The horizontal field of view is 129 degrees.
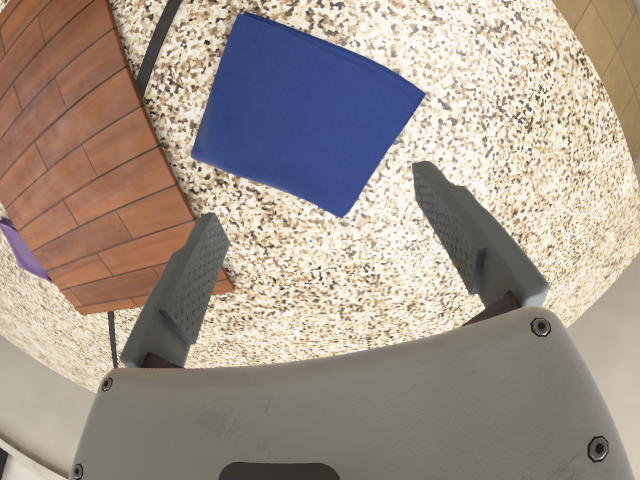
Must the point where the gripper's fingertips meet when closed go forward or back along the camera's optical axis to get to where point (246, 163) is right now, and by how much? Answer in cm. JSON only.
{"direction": "forward", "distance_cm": 15.1}

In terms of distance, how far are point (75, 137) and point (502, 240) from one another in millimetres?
417

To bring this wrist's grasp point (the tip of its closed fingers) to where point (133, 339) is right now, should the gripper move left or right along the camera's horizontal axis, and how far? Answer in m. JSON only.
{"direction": "left", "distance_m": 0.060}

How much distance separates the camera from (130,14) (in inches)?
7.30

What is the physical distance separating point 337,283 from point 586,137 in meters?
0.448

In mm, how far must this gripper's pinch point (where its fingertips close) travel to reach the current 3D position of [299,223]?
205

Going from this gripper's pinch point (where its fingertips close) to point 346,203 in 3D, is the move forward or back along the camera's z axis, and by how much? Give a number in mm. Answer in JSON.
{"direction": "forward", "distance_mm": 182}

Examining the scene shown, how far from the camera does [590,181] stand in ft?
1.019

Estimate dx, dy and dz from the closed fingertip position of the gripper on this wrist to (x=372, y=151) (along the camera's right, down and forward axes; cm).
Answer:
(5.9, -7.6, 14.6)

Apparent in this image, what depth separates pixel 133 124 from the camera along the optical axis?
24.9cm

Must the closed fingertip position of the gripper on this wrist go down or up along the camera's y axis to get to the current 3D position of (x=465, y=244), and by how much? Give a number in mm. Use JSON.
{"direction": "down", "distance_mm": 19}

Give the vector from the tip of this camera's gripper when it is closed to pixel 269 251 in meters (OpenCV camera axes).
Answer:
(-0.064, 0.033, 0.228)

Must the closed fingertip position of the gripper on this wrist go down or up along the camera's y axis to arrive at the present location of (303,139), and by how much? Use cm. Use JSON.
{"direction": "up", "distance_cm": 8.6}

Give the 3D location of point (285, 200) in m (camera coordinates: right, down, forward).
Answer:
(-0.040, -0.046, 0.330)

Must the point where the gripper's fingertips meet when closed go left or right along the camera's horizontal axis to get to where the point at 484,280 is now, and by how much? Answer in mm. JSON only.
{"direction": "right", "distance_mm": 56}

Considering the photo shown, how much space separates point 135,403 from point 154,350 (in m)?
0.040

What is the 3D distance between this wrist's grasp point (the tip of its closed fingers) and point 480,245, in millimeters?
88

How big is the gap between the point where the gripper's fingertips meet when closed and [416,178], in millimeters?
53

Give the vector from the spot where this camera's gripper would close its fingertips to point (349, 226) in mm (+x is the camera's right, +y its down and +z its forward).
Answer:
(40, 1, 209)

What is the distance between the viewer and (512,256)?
6.8 cm
